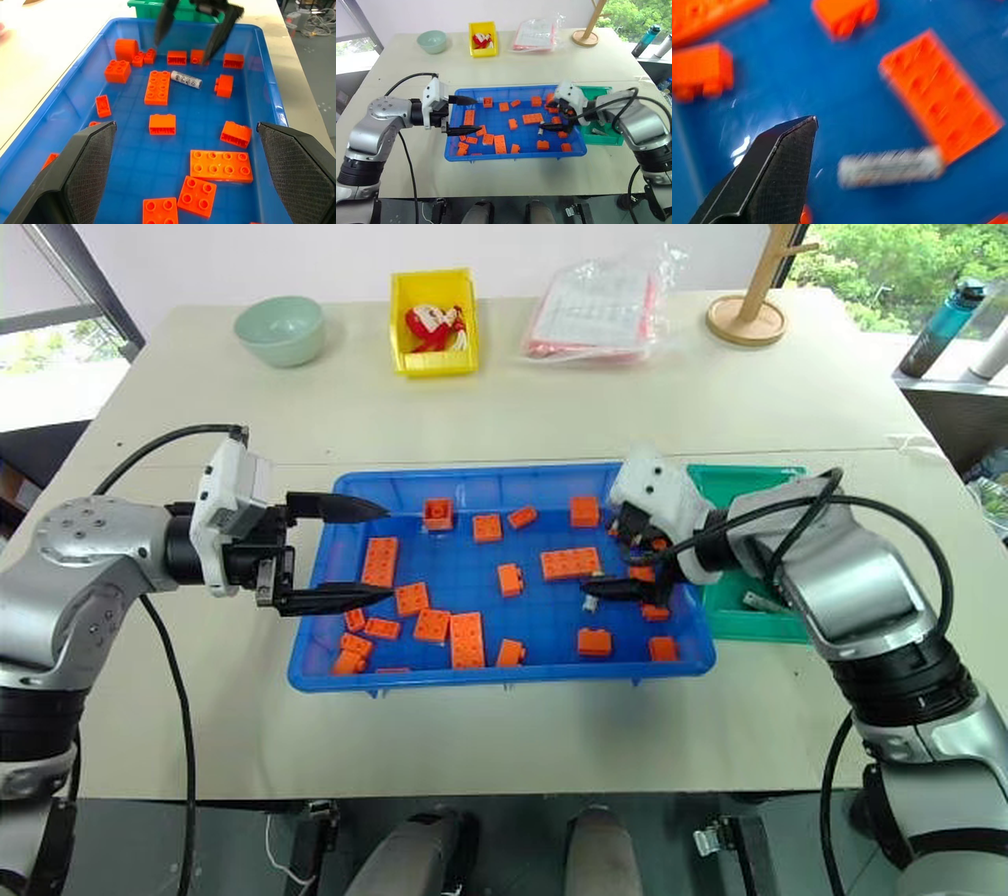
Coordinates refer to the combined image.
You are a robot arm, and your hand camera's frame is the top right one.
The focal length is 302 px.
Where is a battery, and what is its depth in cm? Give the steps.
Pixel: (889, 166)
Endpoints: (837, 173), (943, 162)
Size in the image = √((943 − 837)² + (173 − 162)²) = 107 px
Physical size ≈ 5.1 cm
Depth = focal length × physical size / size in the image = 302 × 5.1 / 107 = 14.4 cm
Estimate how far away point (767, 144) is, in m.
0.07
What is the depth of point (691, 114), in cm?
16.1
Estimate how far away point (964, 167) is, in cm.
14.4
